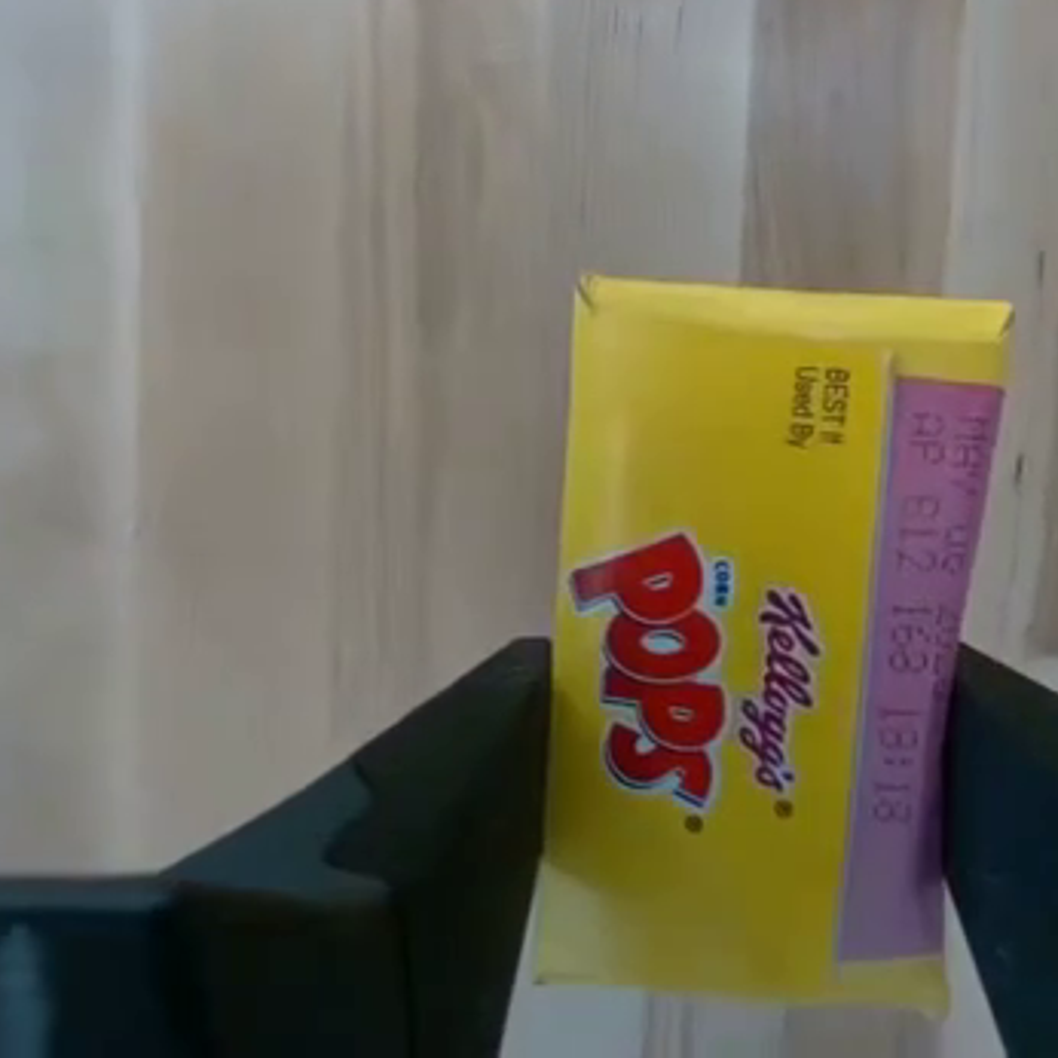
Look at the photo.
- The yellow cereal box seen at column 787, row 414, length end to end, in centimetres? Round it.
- ~7 centimetres
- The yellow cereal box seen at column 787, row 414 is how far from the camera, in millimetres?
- ~90 millimetres
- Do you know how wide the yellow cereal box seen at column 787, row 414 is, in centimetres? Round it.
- ~4 centimetres
